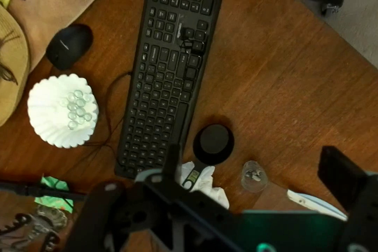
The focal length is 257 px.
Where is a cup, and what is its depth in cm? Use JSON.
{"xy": [254, 176], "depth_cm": 52.3}
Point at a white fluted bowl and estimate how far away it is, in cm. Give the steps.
Pixel: (53, 112)
Edge pixels: (58, 77), (68, 148)
Size in the image = sqrt((68 - 58)^2 + (148 - 77)^2) = 72 px
Physical size ≈ 14.9 cm
Distance from the camera = focal length * physical size / size in the image = 257 * 14.9 / 72 = 53.2 cm
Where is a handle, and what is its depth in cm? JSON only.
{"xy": [193, 177], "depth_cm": 53.4}
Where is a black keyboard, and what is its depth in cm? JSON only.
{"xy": [164, 83], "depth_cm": 50.8}
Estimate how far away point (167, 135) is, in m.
0.537
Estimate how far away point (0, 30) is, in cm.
49.9
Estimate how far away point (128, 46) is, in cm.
51.5
